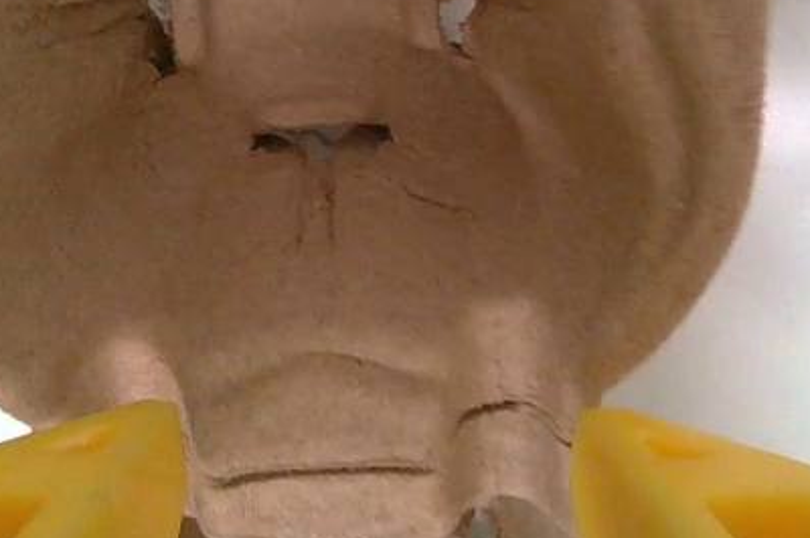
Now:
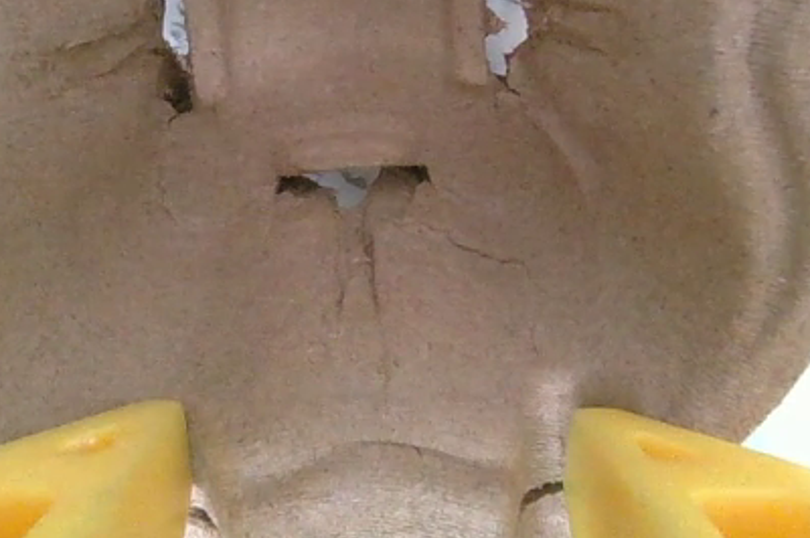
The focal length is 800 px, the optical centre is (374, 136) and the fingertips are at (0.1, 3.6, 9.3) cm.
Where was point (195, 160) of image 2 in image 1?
[177, 118]
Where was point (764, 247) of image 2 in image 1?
[663, 175]
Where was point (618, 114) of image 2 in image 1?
[545, 66]
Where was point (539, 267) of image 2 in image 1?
[486, 214]
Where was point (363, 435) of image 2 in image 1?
[309, 346]
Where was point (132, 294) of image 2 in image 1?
[116, 232]
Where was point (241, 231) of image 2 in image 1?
[218, 181]
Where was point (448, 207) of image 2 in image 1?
[406, 161]
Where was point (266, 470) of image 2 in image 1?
[223, 375]
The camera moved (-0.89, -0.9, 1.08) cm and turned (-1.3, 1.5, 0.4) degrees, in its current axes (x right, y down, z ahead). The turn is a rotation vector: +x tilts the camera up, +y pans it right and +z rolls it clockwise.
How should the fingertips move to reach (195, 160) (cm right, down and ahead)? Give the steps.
Same point in image 1: (177, 118)
Lens distortion: small
Corrected for the turn = (177, 118) rotated by (1.3, -1.5, -0.4) degrees = (154, 101)
Disparity in y = 101 - 160 = -59 px
Pixels from centre = 101 - 136 = -35 px
Depth = (focal length · move down - pixels from centre · move ahead) / disparity = (800 · (-0.9) - (-35) · 1.08) / (-59) = (-720 - (-37.8)) / (-59) = -682.2 / (-59) = 11.6 cm
Right of the camera = (x - centre x) · depth / focal length = (195 - 374) · 11.6 / 800 = -2.6 cm
Down from the camera = (y - centre y) · depth / focal length = (160 - 136) · 11.6 / 800 = 0.3 cm
From the fingertips = (right, down, depth) - fingertips = (-2.6, 0.3, 11.6) - (0.1, 3.6, 9.3) = (-2.7, -3.3, 2.3) cm
Would the fingertips close on that exact spot? no
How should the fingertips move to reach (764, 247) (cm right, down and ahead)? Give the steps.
Same point in image 1: (663, 175)
Lens distortion: small
Corrected for the turn = (663, 175) rotated by (1.3, -1.5, -0.4) degrees = (640, 155)
Disparity in x = 640 - 764 = -124 px
Pixels from centre = 640 - 374 = 266 px
Depth = (focal length · move right - pixels from centre · move ahead) / disparity = (800 · (-0.89) - 266 · 1.08) / (-124) = (-712 - 287.28) / (-124) = -999.28 / (-124) = 8.1 cm
Right of the camera = (x - centre x) · depth / focal length = (764 - 374) · 8.1 / 800 = 3.9 cm
Down from the camera = (y - centre y) · depth / focal length = (247 - 136) · 8.1 / 800 = 1.1 cm
From the fingertips = (right, down, depth) - fingertips = (3.9, 1.1, 8.1) - (0.1, 3.6, 9.3) = (3.8, -2.5, -1.2) cm
Would the fingertips close on that exact spot? no
